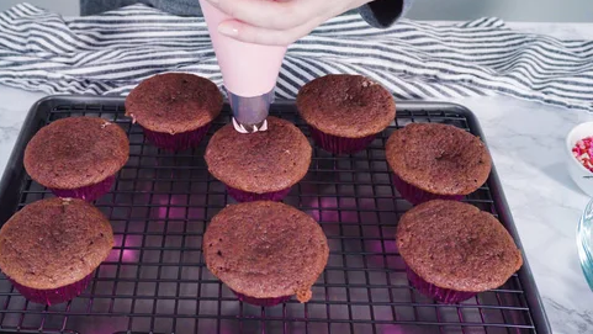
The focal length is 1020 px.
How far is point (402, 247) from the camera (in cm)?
60.0
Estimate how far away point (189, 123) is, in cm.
67.4
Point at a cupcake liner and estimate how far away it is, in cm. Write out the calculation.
Pixel: (54, 292)
Endpoints: (20, 293), (89, 284)
Size in pixels = √((89 − 20)² + (293 − 284)²) = 70 px
Real size ≈ 4.0 cm
Distance = focal length × real size / size in pixels = 1020 × 4.0 / 70 = 58.3 cm
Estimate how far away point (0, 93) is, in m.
0.76
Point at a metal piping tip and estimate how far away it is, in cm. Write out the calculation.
Pixel: (250, 111)
Endpoints: (233, 121), (274, 97)
Size in pixels = √((274 − 233)² + (121 − 97)²) = 48 px
Real size ≈ 2.9 cm
Distance = focal length × real size / size in pixels = 1020 × 2.9 / 48 = 61.6 cm
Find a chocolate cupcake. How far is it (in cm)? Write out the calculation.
Pixel: (455, 250)
Endpoints: (396, 233), (519, 268)
Size in pixels = √((519 − 396)² + (268 − 233)²) = 128 px
Real size ≈ 7.4 cm
Distance = focal length × real size / size in pixels = 1020 × 7.4 / 128 = 59.0 cm
